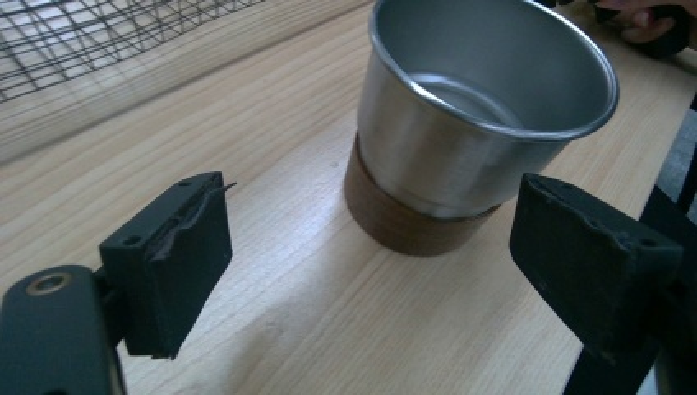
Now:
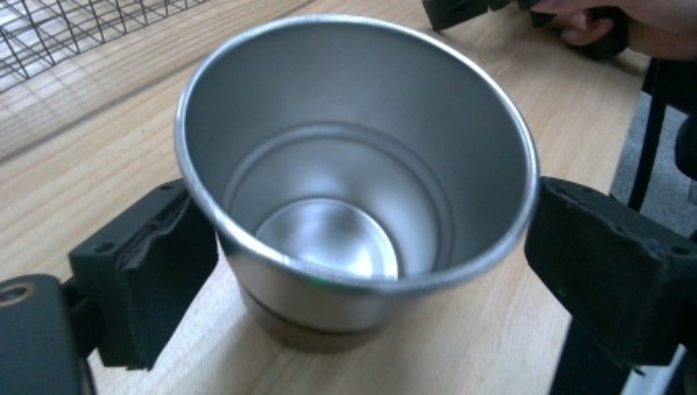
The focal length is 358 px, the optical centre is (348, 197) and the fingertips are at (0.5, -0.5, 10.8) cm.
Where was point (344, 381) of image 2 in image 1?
[430, 276]
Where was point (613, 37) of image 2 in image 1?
[674, 35]
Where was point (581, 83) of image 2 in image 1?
[638, 76]
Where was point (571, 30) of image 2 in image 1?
[632, 28]
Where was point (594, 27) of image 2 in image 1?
[655, 25]
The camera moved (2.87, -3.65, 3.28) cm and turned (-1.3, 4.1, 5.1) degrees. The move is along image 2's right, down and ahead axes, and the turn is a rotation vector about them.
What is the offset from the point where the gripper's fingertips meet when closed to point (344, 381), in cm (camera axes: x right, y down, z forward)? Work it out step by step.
Match in image 1: (430, 276)
Lens distortion: small
Corrected for the turn = (430, 276) rotated by (1.3, -4.1, -5.1) degrees = (409, 260)
Parallax in y = 260 - 381 = -121 px
Pixels from centre = 260 - 197 = 63 px
Depth = (focal length · move down - pixels from centre · move ahead) / parallax = (358 · (-3.65) - 63 · 3.28) / (-121) = (-1306.7 - 206.64) / (-121) = -1513.34 / (-121) = 12.5 cm
Right of the camera = (x - centre x) · depth / focal length = (344 - 348) · 12.5 / 358 = -0.1 cm
Down from the camera = (y - centre y) · depth / focal length = (381 - 197) · 12.5 / 358 = 6.4 cm
Offset = (right, down, depth) - fingertips = (-0.1, 6.4, 12.5) - (0.5, -0.5, 10.8) = (-0.6, 6.9, 1.7) cm
Would closing now pinch that exact spot? no
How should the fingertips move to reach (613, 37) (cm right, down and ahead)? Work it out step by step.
Match in image 1: (674, 35)
Lens distortion: small
Corrected for the turn = (674, 35) rotated by (1.3, -4.1, -5.1) degrees = (618, 9)
Parallax in y = 9 - 37 = -28 px
Pixels from centre = 9 - 197 = -188 px
Depth = (focal length · move down - pixels from centre · move ahead) / parallax = (358 · (-3.65) - (-188) · 3.28) / (-28) = (-1306.7 - (-616.64)) / (-28) = -690.06 / (-28) = 24.6 cm
Right of the camera ≈ 18.5 cm
Down from the camera ≈ -11.2 cm
Offset = (right, down, depth) - fingertips = (18.5, -11.2, 24.6) - (0.5, -0.5, 10.8) = (18.0, -10.7, 13.8) cm
Would closing now pinch that exact spot? no
